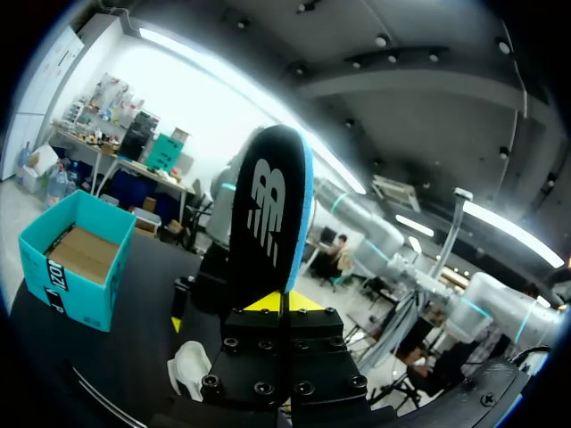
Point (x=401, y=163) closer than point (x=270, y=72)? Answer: No
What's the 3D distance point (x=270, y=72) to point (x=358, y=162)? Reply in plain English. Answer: The estimated distance from point (x=358, y=162) to point (x=270, y=72) is 3.02m.
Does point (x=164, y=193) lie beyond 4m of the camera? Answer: No
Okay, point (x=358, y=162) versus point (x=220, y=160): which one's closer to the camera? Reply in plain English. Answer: Between point (x=358, y=162) and point (x=220, y=160), the lens is nearest to point (x=220, y=160).
